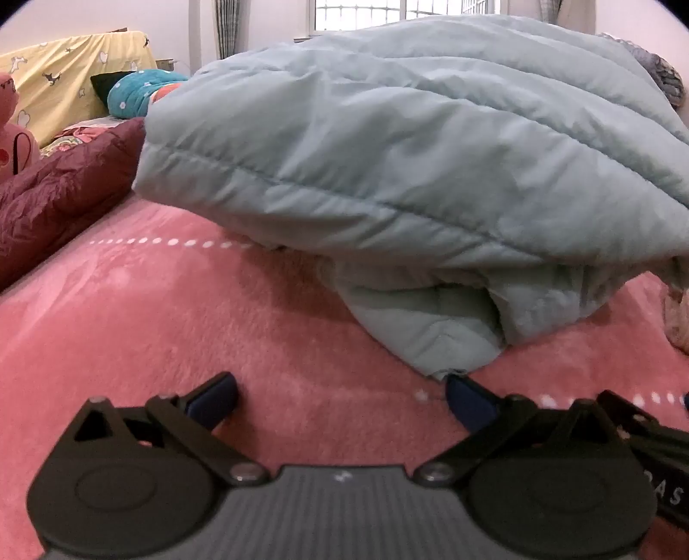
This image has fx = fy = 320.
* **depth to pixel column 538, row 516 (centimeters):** 4
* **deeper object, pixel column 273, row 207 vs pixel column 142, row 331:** pixel column 142, row 331
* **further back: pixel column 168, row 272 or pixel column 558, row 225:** pixel column 168, row 272
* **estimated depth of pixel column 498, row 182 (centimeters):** 9
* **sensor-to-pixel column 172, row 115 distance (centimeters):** 10
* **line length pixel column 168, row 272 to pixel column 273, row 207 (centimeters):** 13
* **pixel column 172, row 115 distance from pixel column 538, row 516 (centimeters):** 16
